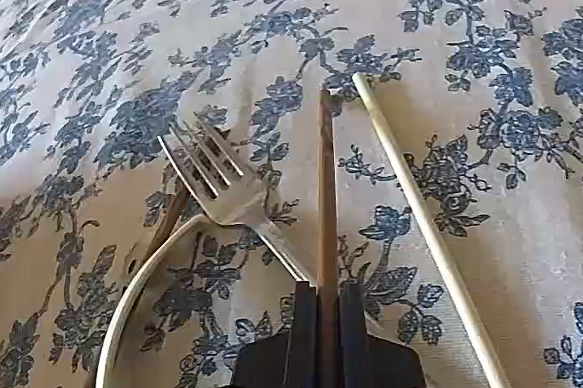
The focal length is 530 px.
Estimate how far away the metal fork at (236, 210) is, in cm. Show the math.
Physical size ≈ 2.5 cm
Opposite edges: (217, 224), (266, 190)
Size in the image = √((266 - 217)² + (224 - 190)²) = 60 px
Depth = focal length · physical size / size in the image = 530 · 2.5 / 60 = 22.1 cm
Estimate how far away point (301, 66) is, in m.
0.26
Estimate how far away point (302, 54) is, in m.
0.27
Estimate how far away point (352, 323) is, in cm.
10.4
